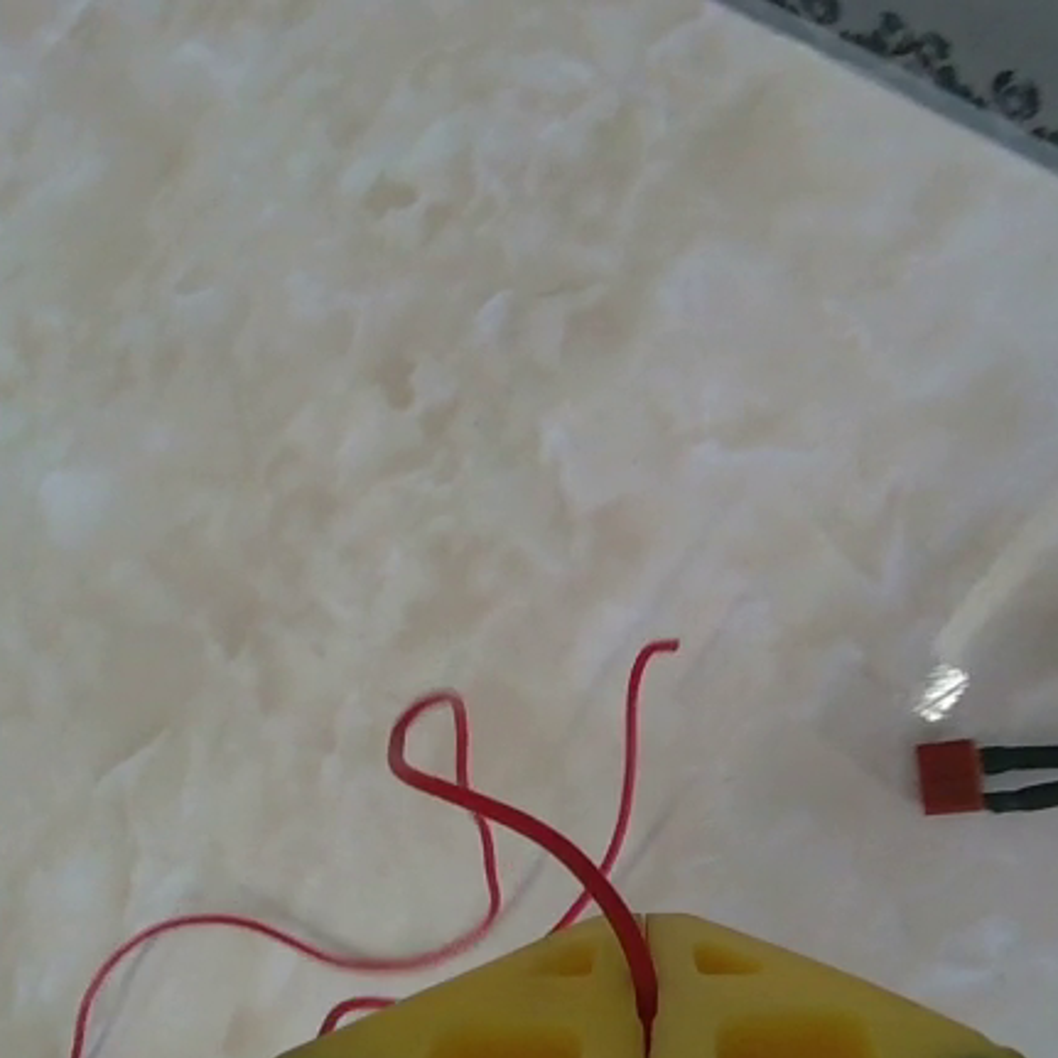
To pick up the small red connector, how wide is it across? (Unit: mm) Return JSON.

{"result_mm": 11}

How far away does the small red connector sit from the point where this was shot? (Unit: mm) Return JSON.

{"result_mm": 178}

